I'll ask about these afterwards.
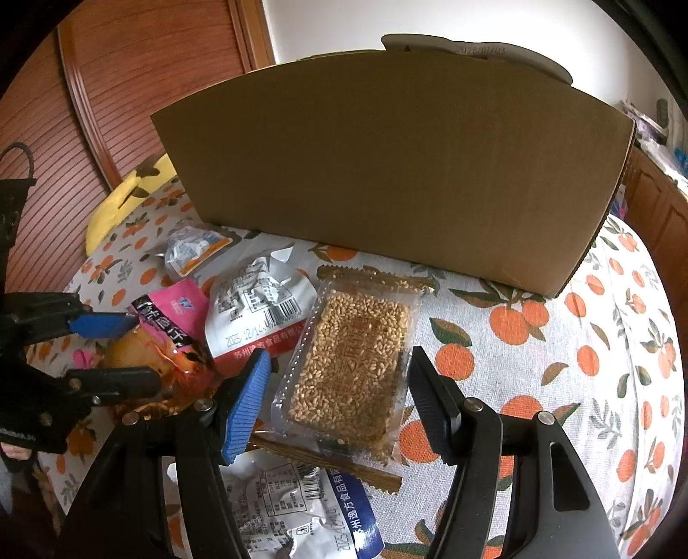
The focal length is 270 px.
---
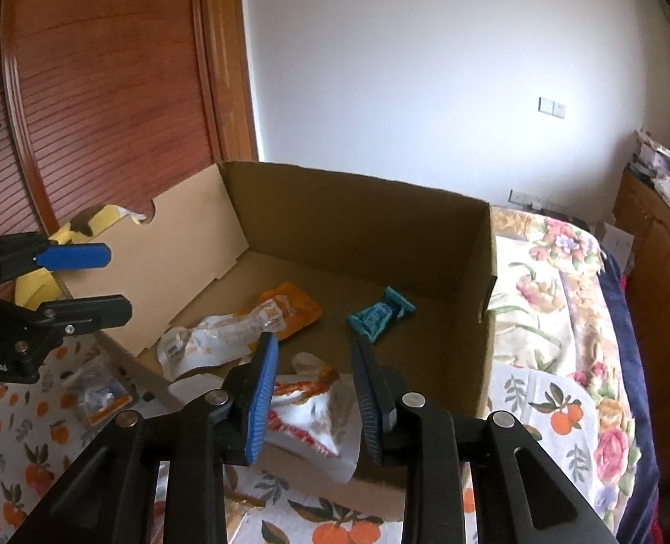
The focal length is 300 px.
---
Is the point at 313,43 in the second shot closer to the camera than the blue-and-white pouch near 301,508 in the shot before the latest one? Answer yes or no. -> No.
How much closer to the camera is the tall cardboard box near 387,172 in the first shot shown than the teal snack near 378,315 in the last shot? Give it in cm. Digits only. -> 16.2
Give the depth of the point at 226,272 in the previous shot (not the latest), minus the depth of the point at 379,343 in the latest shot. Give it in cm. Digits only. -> -9.0
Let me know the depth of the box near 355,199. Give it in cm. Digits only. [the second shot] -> 28.4
